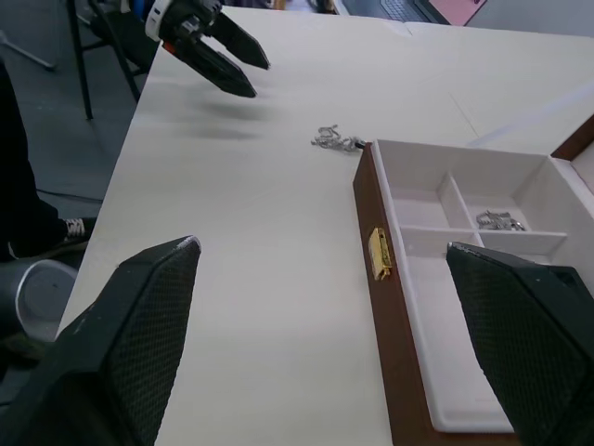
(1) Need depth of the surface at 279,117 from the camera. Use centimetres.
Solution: 40.7 centimetres
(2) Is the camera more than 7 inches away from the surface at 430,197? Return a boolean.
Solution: True
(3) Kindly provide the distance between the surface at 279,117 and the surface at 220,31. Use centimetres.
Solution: 12.2 centimetres
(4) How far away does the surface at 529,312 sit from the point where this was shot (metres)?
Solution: 0.068 metres
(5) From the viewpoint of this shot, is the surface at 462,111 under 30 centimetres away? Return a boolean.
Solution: False
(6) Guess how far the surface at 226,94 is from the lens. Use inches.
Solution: 16.7 inches
